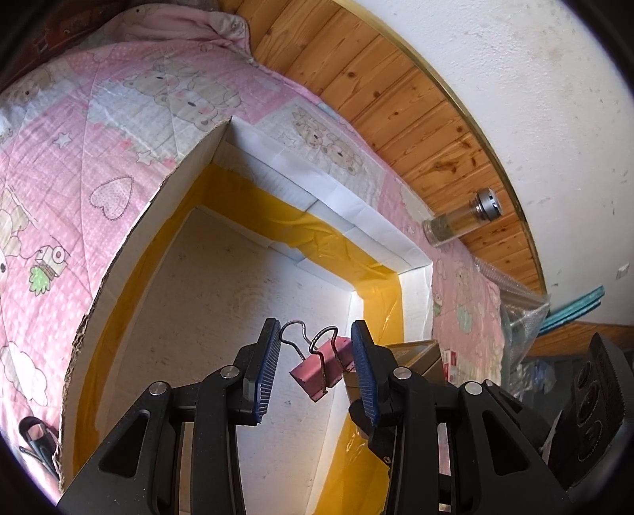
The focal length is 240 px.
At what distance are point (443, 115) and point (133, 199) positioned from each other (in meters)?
0.542

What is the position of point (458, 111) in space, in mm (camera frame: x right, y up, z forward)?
(296, 308, 363)

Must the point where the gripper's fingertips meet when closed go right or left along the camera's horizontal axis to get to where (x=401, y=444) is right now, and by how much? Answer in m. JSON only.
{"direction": "right", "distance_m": 0.024}

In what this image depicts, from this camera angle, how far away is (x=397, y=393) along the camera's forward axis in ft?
0.232

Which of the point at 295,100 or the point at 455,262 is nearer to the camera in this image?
the point at 295,100

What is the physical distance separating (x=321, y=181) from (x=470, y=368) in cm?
56.9

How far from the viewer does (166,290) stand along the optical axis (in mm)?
185

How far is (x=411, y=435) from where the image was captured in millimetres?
49

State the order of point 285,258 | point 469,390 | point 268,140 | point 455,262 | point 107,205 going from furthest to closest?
1. point 455,262
2. point 285,258
3. point 107,205
4. point 268,140
5. point 469,390

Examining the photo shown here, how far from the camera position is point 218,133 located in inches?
5.24

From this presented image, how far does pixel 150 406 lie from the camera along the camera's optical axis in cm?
5.4

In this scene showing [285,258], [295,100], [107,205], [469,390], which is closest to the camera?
[469,390]

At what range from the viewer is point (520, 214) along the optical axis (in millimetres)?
491

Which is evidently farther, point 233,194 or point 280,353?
point 280,353

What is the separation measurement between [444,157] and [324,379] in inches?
21.52

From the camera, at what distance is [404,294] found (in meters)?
0.235

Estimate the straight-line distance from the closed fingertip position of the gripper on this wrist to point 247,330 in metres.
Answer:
0.111

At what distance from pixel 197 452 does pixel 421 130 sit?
1.879 feet

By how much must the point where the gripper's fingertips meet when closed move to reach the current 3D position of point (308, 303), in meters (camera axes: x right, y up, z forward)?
(-0.005, -0.010, 0.138)

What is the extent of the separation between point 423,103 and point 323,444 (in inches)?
22.99

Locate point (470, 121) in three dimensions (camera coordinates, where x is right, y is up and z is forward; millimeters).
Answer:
(327, 294, 370)

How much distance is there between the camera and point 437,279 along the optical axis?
47.5 centimetres

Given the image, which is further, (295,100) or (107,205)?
(295,100)

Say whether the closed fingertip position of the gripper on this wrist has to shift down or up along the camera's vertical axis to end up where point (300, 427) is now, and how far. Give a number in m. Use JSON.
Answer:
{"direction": "down", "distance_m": 0.134}

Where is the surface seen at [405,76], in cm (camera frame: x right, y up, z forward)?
(17.8, 35.8, 34.6)

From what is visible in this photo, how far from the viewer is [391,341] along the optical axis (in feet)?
0.732
